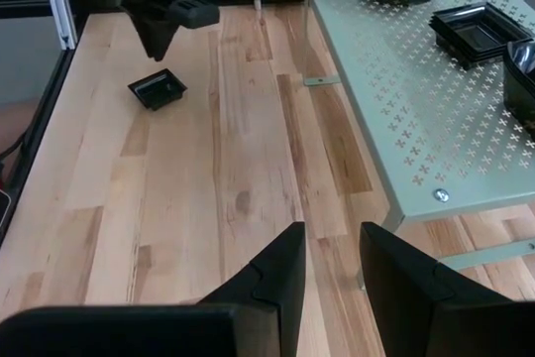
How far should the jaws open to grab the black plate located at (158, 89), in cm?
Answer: 5.9 centimeters
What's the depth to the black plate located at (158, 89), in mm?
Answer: 452 millimeters
